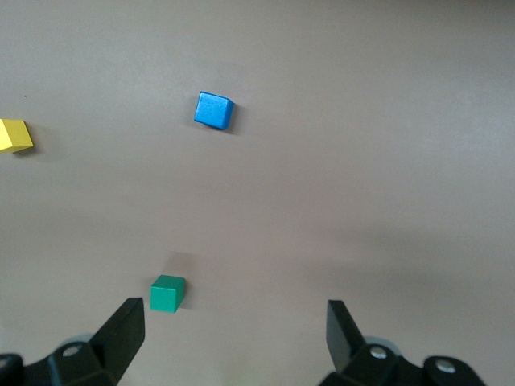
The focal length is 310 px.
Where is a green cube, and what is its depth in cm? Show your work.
Pixel: (166, 289)
Edge pixels: (165, 311), (169, 275)
Apparent size = sqrt((169 - 165)^2 + (311 - 275)^2) = 36 px
Actual size: about 6.7 cm
Depth = focal length * actual size / apparent size = 310 * 6.7 / 36 = 57.7 cm
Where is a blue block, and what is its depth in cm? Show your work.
Pixel: (213, 112)
Edge pixels: (197, 106), (230, 115)
Apparent size = sqrt((230 - 197)^2 + (115 - 106)^2) = 34 px
Actual size: about 5.6 cm
Depth = focal length * actual size / apparent size = 310 * 5.6 / 34 = 51.1 cm
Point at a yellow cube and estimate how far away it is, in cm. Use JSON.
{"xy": [14, 138], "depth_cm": 55.0}
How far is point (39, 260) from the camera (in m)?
0.63
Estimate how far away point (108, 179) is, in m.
0.59
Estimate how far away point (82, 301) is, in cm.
64.2
